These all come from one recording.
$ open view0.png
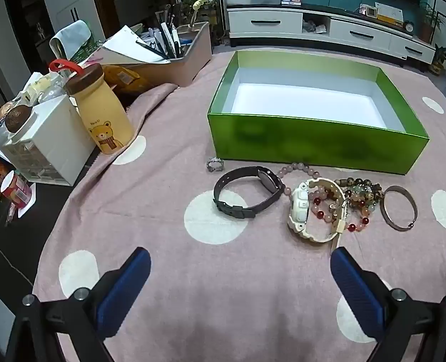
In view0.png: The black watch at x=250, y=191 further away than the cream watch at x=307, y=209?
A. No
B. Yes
B.
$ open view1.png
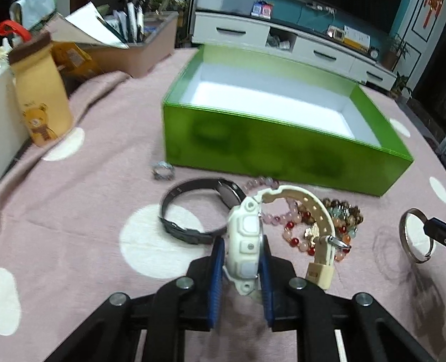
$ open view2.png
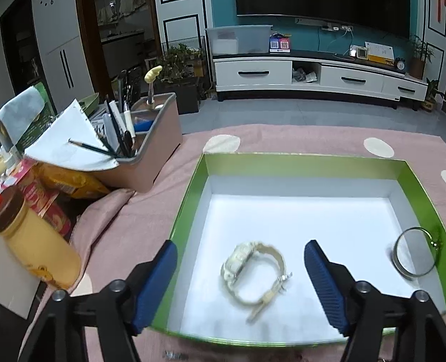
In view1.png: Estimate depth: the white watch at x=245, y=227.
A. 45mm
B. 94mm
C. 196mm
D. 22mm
B.
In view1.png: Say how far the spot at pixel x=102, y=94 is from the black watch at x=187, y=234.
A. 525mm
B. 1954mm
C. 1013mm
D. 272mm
D.
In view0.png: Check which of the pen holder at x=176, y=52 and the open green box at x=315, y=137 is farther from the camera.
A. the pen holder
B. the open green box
A.
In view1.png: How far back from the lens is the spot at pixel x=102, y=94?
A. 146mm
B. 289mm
B.
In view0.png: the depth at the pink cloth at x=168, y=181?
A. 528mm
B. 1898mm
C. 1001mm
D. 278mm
D.
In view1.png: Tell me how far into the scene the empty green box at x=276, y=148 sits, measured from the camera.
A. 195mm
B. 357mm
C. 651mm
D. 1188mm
A.
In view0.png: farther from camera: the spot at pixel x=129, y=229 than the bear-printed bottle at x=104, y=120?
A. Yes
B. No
B.
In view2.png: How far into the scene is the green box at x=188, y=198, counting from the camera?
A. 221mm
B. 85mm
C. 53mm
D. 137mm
A.
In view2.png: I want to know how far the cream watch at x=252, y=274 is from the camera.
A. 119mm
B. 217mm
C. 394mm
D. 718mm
B.
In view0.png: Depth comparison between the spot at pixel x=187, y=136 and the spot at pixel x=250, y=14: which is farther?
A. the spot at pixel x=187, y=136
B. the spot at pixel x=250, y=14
B.
